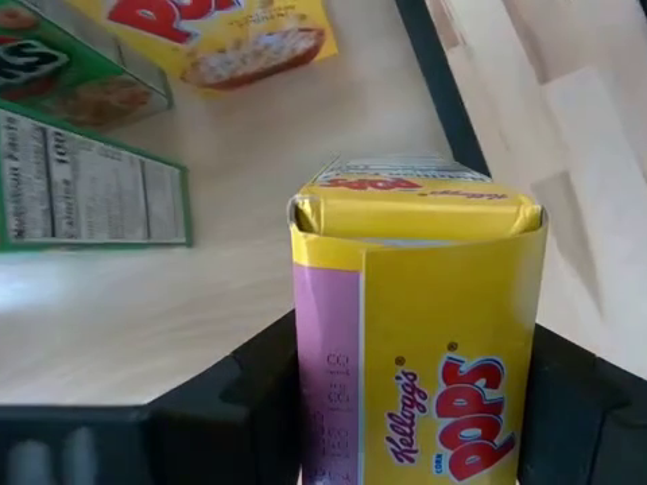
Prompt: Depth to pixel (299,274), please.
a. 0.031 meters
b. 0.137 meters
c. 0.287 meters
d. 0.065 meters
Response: d

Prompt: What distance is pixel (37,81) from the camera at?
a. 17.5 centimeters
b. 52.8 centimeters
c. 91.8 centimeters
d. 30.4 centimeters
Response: a

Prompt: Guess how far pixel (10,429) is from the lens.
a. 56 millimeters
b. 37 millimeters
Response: b

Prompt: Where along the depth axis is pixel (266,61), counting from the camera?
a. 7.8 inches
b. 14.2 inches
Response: a

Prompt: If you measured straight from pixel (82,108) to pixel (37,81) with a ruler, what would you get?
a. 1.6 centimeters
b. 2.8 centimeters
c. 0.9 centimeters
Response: b

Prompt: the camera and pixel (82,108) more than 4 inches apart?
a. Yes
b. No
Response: a

